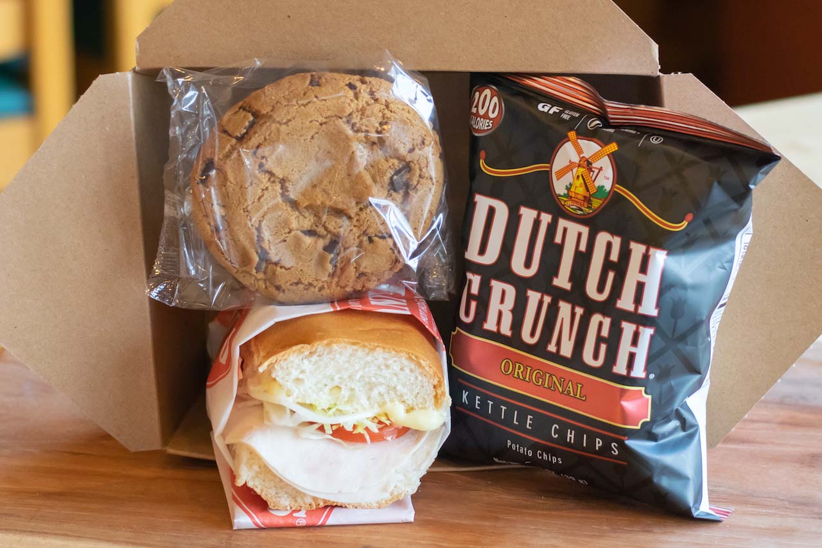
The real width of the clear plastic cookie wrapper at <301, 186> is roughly 11.1 centimetres.
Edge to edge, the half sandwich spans 8.2 centimetres.
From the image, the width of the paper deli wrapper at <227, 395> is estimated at 9.2 centimetres.
